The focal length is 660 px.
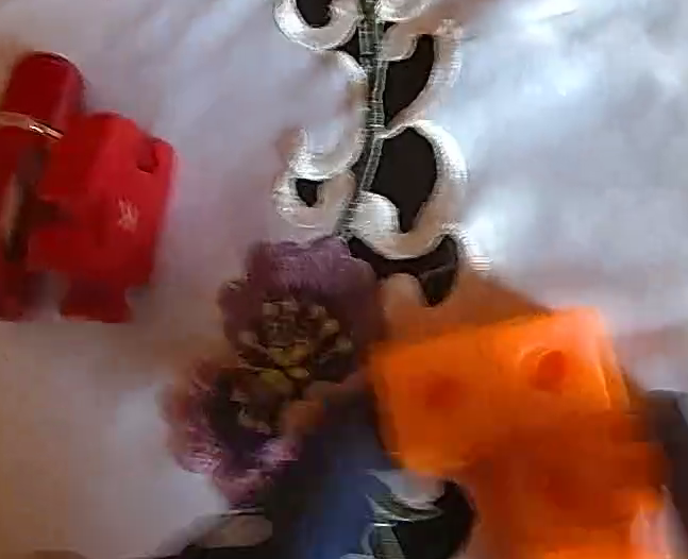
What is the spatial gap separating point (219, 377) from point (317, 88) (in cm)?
7.3

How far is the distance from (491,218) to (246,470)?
0.251 feet

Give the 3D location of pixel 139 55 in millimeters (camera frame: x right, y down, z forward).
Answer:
(-63, -63, 180)

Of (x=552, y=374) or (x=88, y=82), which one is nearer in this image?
(x=552, y=374)

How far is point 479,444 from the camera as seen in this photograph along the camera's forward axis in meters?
0.11

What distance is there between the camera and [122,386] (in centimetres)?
15.3

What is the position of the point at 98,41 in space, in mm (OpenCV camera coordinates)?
(-81, -71, 187)

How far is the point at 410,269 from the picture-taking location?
0.14 meters

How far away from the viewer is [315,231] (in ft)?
0.48

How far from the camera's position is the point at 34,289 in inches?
6.64

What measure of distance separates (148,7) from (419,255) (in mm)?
119

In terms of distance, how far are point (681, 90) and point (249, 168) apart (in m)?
0.10

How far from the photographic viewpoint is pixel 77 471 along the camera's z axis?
15.2 centimetres

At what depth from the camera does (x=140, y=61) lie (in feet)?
0.59

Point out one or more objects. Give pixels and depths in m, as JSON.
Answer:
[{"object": "purple flower", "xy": [283, 339], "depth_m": 0.143}, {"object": "orange linked cubes", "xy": [539, 446], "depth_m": 0.102}]

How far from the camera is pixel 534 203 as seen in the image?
134mm

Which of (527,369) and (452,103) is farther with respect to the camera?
(452,103)

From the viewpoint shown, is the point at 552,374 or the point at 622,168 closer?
the point at 552,374
